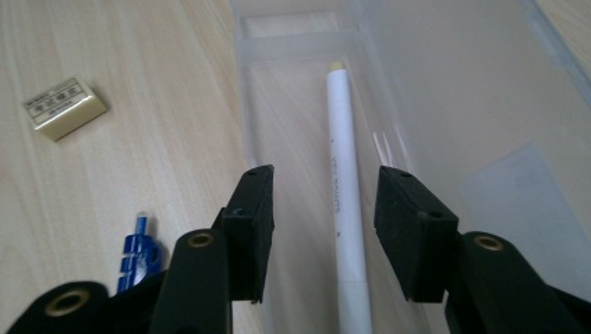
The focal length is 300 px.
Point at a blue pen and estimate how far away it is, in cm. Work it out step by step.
Pixel: (142, 253)
Edge pixels: (123, 252), (161, 258)
Size in the image = √((161 − 123)² + (258 − 252)²) = 38 px
Actual size ≈ 1.6 cm
Distance from the camera = focal length × actual size / size in the image = 300 × 1.6 / 38 = 12.6 cm
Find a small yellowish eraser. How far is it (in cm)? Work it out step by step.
Pixel: (66, 106)
Edge pixels: (53, 88), (76, 127)
Size in the image = √((76 − 53)² + (127 − 88)²) = 45 px
Actual size ≈ 2.3 cm
Distance from the camera = focal length × actual size / size in the image = 300 × 2.3 / 45 = 15.3 cm
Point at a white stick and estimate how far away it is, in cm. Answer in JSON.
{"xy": [351, 276], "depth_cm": 12.6}
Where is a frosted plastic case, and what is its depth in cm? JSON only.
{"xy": [473, 112], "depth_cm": 10.8}
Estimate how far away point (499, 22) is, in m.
0.10
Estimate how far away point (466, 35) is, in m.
0.11
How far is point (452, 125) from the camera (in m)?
0.12
